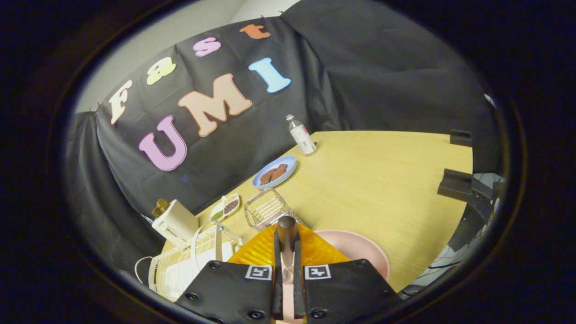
Prompt: Let me know the depth of the spot at pixel <269, 203>. Tell me briefly.
Response: About 0.317 m.

Prompt: Is the spot at pixel <411, 128> in excess of 0.38 m from the lens? Reply YES or NO.
Response: YES

Prompt: Please tell me the depth of the spot at pixel <334, 58> as seen from the camera. Answer in a sentence.
Response: The depth is 0.761 m.

